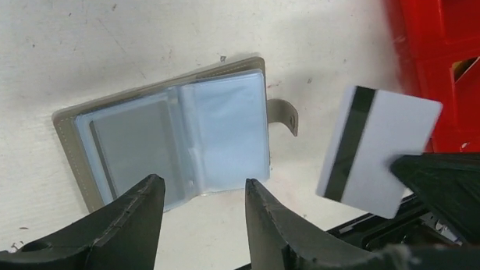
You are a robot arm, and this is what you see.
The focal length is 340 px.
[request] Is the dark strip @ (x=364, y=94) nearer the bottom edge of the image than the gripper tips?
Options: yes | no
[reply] no
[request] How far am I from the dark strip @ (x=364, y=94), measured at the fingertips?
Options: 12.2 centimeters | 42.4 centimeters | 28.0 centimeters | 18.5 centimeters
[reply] 12.2 centimeters
